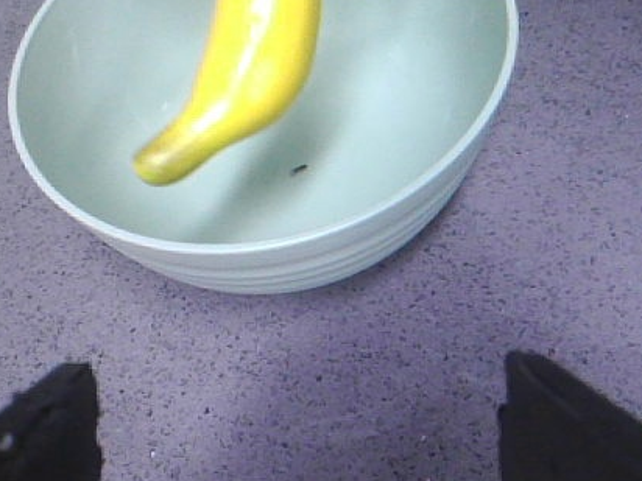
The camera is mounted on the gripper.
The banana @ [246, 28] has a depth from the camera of 0.233 metres.
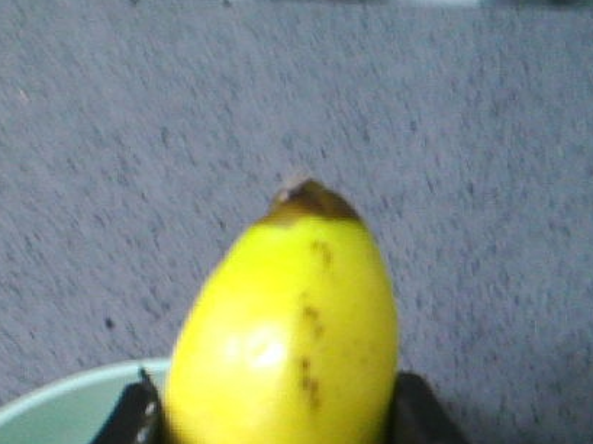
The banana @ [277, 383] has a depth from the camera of 0.088 metres.
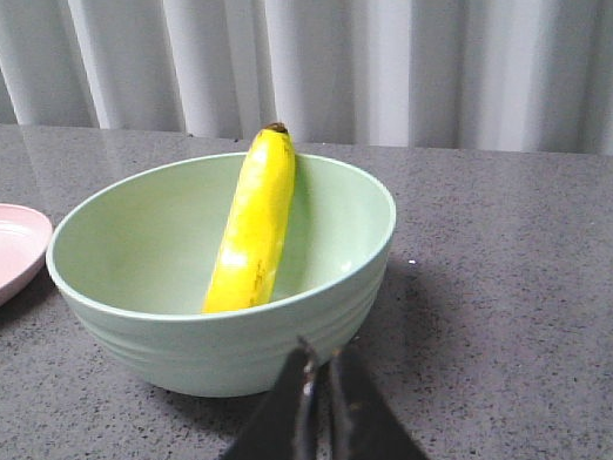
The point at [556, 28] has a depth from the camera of 0.572 metres.
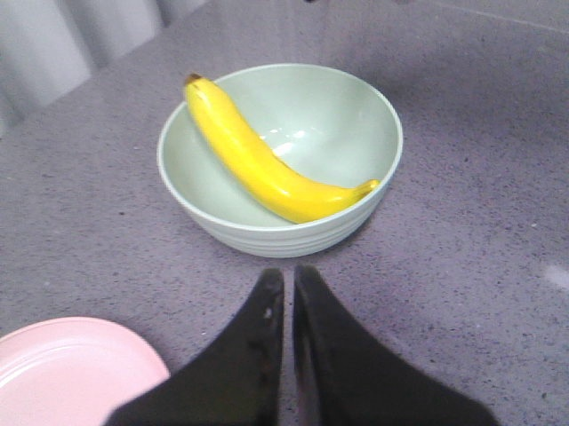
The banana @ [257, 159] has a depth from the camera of 0.362 metres.
